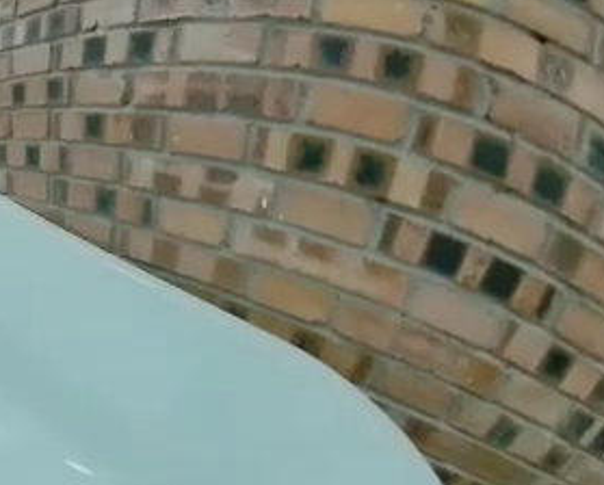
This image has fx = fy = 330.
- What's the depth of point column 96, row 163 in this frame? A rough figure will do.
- About 46 cm
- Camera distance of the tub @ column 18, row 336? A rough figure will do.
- About 44 cm
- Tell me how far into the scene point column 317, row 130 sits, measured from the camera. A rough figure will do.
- About 40 cm
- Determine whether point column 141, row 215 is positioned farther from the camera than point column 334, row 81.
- Yes
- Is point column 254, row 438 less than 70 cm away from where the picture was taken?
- Yes
